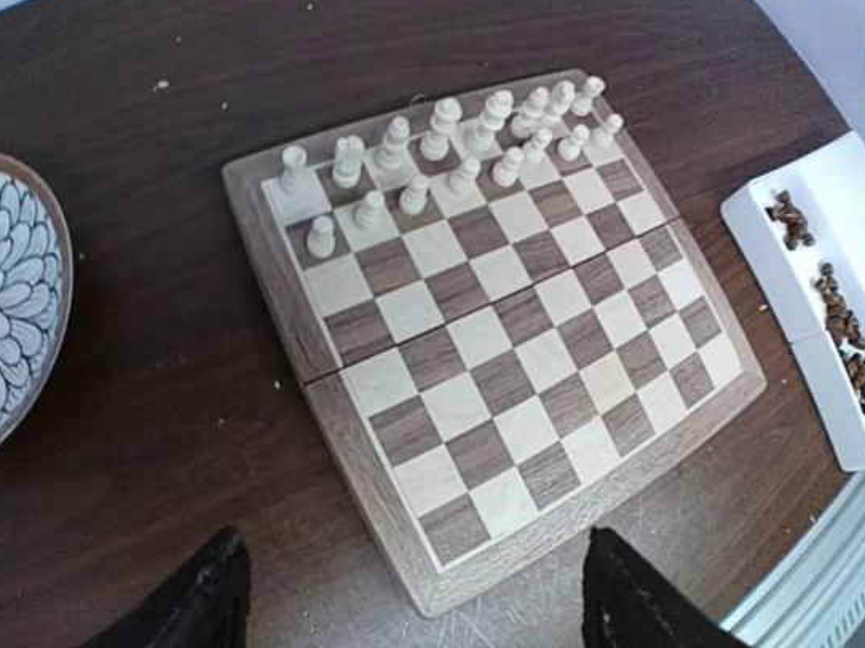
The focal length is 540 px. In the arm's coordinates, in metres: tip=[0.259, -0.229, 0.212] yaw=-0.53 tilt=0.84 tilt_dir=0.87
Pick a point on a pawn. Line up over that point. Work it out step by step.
Pawn: pixel (323, 232)
Going straight down, the gripper lands at: (352, 516)
Offset right in the picture ~ -0.025 m
Offset up in the picture ~ 0.145 m
Picture right, in the arm's axes = (cos(yaw), sin(yaw)) = (cos(-0.53), sin(-0.53)) = (0.863, -0.506)
Picture up, in the arm's axes = (-sin(yaw), cos(yaw)) = (0.506, 0.863)
Move = offset right * picture right + offset up * picture up = -0.025 * (0.863, -0.506) + 0.145 * (0.506, 0.863) = (0.052, 0.138) m
Goal = tip + move = (0.259, -0.229) + (0.052, 0.138) = (0.311, -0.091) m
Length of the move = sqrt(0.052**2 + 0.138**2) = 0.147 m
Already lined up (within 0.02 m)? 0.147 >= 0.02, so no
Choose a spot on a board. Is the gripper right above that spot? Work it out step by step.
Board: pixel (511, 353)
Going straight down, the gripper lands at: (352, 516)
Offset right in the picture ~ 0.085 m
Offset up in the picture ~ 0.092 m
Picture right, in the arm's axes = (cos(yaw), sin(yaw)) = (cos(-0.53), sin(-0.53)) = (0.863, -0.506)
Picture up, in the arm's axes = (-sin(yaw), cos(yaw)) = (0.506, 0.863)
Move = offset right * picture right + offset up * picture up = 0.085 * (0.863, -0.506) + 0.092 * (0.506, 0.863) = (0.120, 0.036) m
Goal = tip + move = (0.259, -0.229) + (0.120, 0.036) = (0.379, -0.193) m
Length of the move = sqrt(0.120**2 + 0.036**2) = 0.125 m
Lined up (within 0.02 m)? 0.125 >= 0.02, so no
